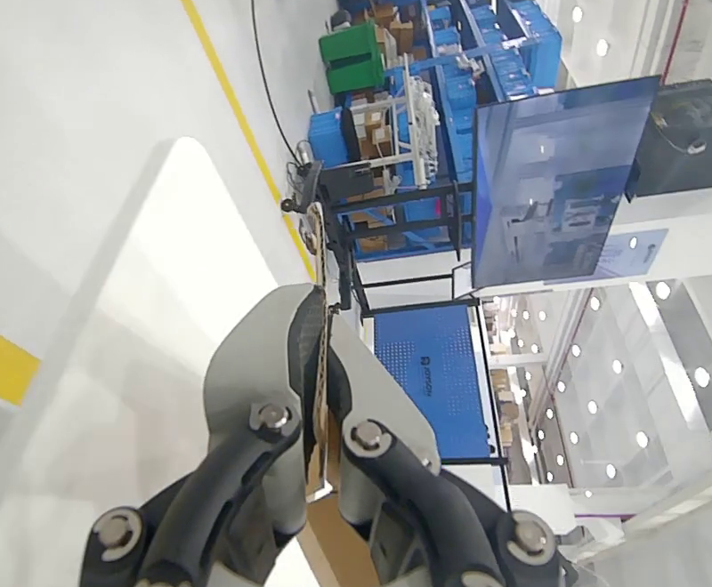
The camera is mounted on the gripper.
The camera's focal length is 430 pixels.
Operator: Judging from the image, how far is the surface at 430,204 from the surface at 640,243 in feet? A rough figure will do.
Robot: 6
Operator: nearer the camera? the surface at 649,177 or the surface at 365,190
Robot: surface at 365,190
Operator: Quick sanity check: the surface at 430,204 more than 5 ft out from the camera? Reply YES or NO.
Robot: YES
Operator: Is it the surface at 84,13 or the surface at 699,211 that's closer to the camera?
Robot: surface at 84,13
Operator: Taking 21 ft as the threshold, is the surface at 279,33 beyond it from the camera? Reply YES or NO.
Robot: NO
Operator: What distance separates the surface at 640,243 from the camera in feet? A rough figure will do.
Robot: 11
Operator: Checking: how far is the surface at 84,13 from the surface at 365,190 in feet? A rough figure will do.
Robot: 6
